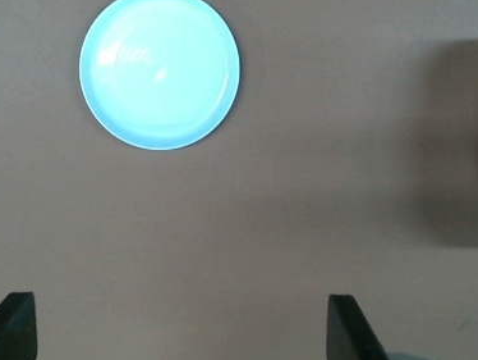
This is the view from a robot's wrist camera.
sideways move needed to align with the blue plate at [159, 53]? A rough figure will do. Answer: 5 cm to the left
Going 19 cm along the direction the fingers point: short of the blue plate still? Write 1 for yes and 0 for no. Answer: 1
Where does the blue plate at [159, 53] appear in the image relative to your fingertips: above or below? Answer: above
